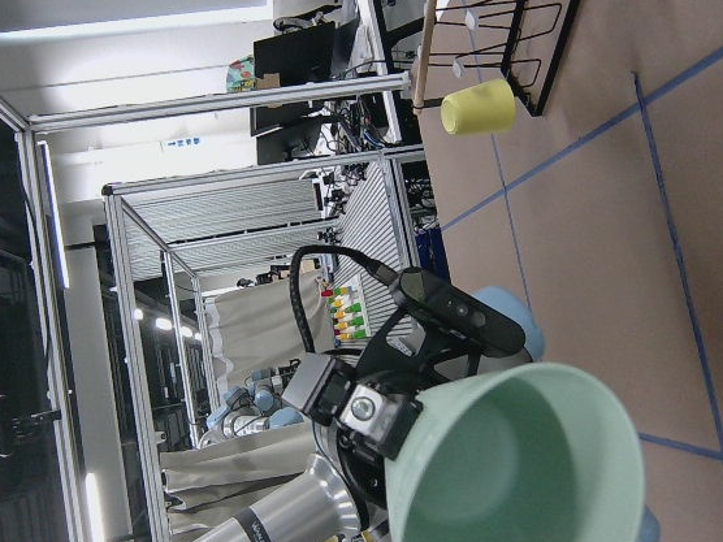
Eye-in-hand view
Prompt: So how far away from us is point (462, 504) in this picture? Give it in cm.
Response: I'd say 27 centimetres.

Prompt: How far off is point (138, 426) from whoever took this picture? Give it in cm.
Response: 185 centimetres from the camera.

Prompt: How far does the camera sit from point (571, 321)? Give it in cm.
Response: About 93 centimetres.

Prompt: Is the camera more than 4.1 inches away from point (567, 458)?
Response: yes

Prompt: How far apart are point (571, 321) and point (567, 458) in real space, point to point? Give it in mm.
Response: I get 714 millimetres.

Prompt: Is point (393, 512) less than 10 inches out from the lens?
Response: yes

